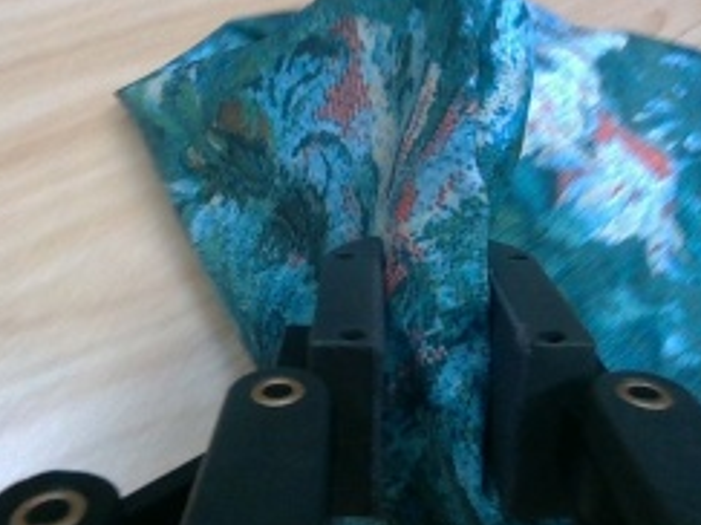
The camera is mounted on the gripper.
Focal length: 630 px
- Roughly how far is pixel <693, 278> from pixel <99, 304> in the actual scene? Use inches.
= 5.5
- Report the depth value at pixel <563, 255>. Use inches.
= 5.6
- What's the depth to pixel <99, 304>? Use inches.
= 5.8
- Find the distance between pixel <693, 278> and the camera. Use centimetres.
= 14.7
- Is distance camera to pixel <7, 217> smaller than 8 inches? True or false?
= true
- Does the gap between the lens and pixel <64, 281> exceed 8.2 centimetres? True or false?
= true
